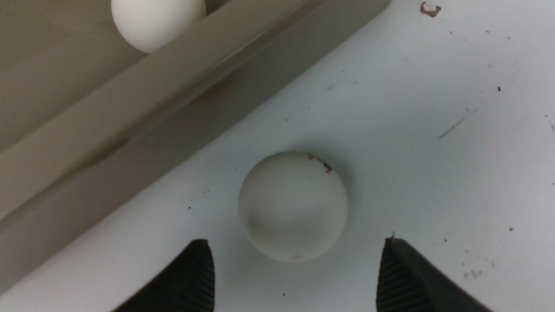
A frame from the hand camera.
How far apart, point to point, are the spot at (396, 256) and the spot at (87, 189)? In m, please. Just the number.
0.093
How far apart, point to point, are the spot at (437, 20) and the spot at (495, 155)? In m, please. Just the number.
0.074
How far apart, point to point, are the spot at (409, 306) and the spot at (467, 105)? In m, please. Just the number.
0.132
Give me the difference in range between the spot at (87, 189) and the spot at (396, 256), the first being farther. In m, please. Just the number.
0.035
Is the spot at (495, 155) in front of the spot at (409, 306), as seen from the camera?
No
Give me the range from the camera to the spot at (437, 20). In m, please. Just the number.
0.218
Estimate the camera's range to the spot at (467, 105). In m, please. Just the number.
0.198
